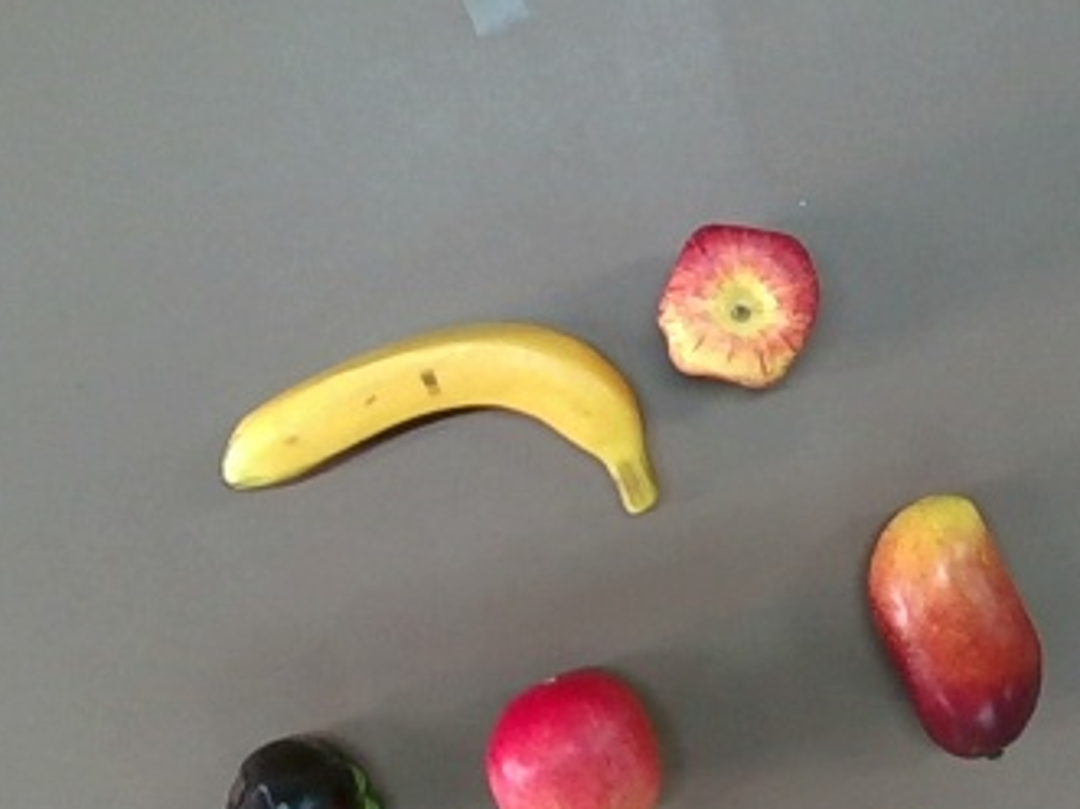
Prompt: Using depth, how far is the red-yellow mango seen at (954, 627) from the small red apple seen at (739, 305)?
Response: About 6.6 inches.

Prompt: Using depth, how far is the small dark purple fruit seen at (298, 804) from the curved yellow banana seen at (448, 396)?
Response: About 7.5 inches.

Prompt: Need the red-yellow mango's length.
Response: About 4.5 inches.

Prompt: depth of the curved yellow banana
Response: About 21.5 inches.

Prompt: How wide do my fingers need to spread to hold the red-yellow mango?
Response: About 2.5 inches.

